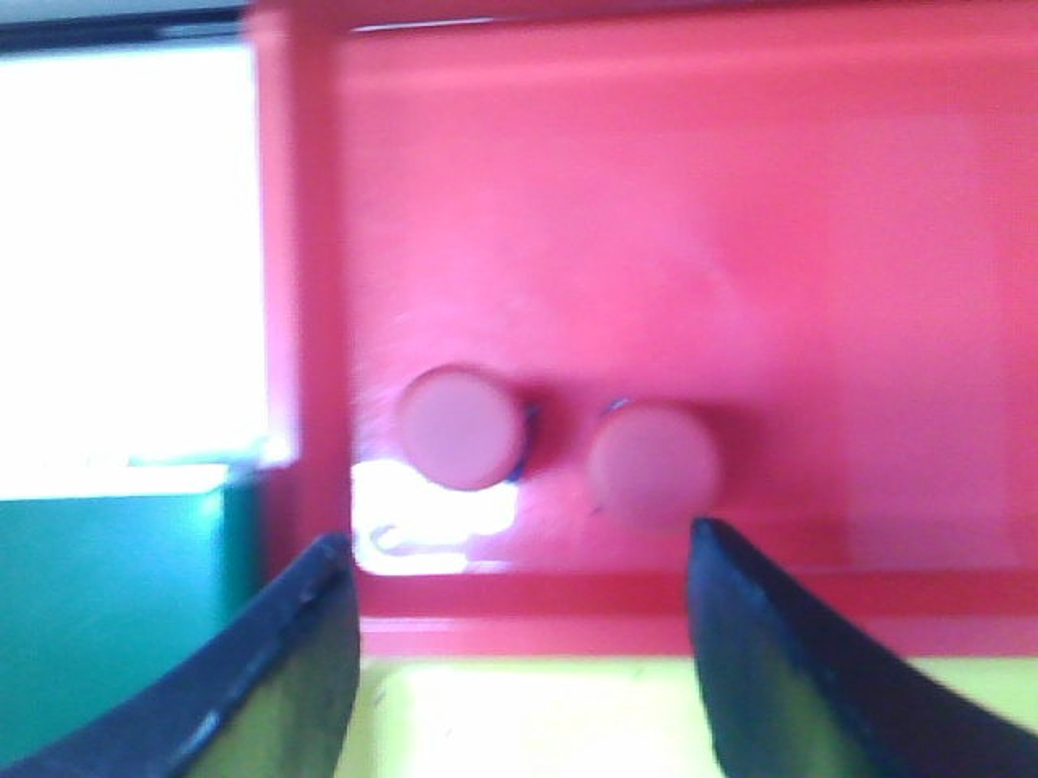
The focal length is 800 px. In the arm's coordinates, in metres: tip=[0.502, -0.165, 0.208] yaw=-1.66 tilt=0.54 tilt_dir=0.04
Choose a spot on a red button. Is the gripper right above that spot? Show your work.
Red button: at (459, 417)
Going straight down, the gripper lands at: (571, 539)
Gap right in the image ≈ -0.027 m
Gap up in the image ≈ 0.038 m
Image right, in the arm's axes = (cos(yaw), sin(yaw)) = (cos(-1.66), sin(-1.66)) = (-0.089, -0.996)
Image up, in the arm's axes = (-sin(yaw), cos(yaw)) = (0.996, -0.089)
Move = gap right × image right + gap up × image up = -0.027 × (-0.089, -0.996) + 0.038 × (0.996, -0.089) = (0.040, 0.024) m
New position = tip + move = (0.502, -0.165) + (0.040, 0.024) = (0.542, -0.141) m
Distance to move = √(0.040² + 0.024²) = 0.047 m
Lined up (within 0.02 m)? 0.047 ≥ 0.02, so no
